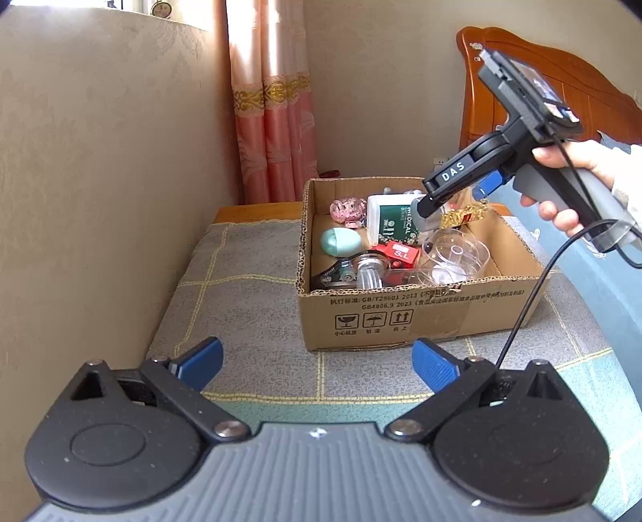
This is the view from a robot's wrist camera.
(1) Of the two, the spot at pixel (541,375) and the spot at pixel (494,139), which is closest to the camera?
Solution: spot at pixel (541,375)
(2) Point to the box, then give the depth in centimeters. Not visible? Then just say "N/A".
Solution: (421,317), 25.5cm
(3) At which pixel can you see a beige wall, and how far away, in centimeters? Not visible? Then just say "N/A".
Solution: (100,181), 21.7cm
